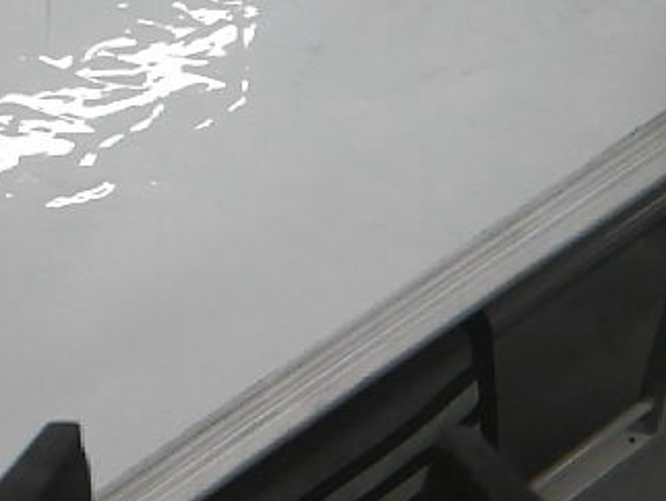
### What's the camera's distance to the point at (205, 282) (mm)? No need to be exact.
Around 302mm

### What is the distance between the camera and the point at (100, 61) (mm)? No need to be exact.
Around 279mm

### The point at (77, 79): less than 470mm from camera? Write 1 for yes and 0 for no.
1

### Please compute the straight-line distance between the point at (592, 205) and the point at (309, 452). I need it in mm. No need to be exact.
Around 157mm

### Next: the point at (592, 205) or the point at (147, 313), which is closer to the camera?
The point at (147, 313)

